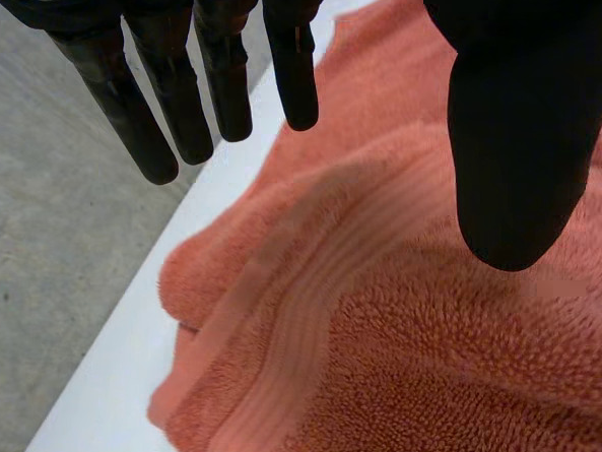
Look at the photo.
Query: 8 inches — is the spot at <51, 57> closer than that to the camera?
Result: No
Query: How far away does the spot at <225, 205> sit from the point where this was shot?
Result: It's 16.1 inches away.
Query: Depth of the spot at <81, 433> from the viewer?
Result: Approximately 13.2 inches.
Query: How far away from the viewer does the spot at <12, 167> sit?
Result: Estimated at 16.1 inches.
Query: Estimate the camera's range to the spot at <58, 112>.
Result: Approximately 17.5 inches.
